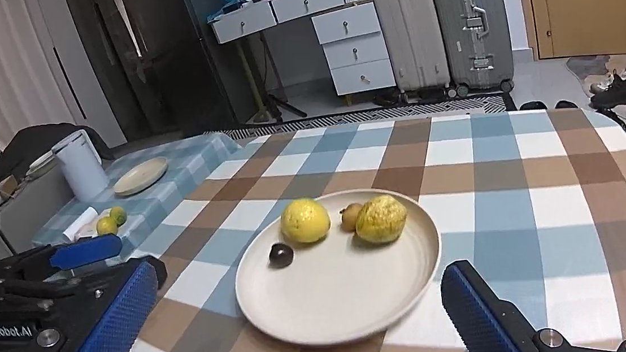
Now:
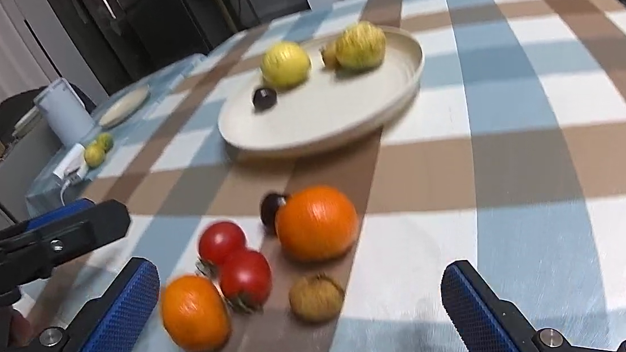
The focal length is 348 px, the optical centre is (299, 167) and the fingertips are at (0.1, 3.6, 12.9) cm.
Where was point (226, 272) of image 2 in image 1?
out of view
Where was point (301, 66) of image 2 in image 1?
[320, 228]
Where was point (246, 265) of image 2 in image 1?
out of view
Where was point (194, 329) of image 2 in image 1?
out of view
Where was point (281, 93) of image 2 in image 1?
[297, 250]
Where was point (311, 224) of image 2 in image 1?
out of view
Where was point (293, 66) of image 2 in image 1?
[312, 228]
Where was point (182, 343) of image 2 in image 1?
out of view
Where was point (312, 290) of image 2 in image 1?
out of view
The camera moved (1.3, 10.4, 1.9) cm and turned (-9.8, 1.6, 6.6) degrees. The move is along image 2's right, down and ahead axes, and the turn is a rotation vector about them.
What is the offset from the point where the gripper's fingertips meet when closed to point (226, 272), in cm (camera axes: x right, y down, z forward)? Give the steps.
In image 1: out of view, so can't triangulate
Depth by eye ≈ 18.0 cm
Right of the camera ≈ -3.9 cm
Down from the camera ≈ 5.7 cm
From the fingertips = (right, down, depth) − fingertips = (-3.9, 5.7, 18.0) − (0.1, 3.6, 12.9) = (-4.0, 2.1, 5.1) cm
Would the fingertips close on that exact spot? no
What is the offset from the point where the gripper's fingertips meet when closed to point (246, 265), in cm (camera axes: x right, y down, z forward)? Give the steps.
In image 1: out of view, so can't triangulate
Depth by eye ≈ 18.0 cm
Right of the camera ≈ -2.9 cm
Down from the camera ≈ 5.2 cm
From the fingertips = (right, down, depth) − fingertips = (-2.9, 5.2, 18.0) − (0.1, 3.6, 12.9) = (-3.0, 1.6, 5.1) cm
Would the fingertips close on that exact spot? no
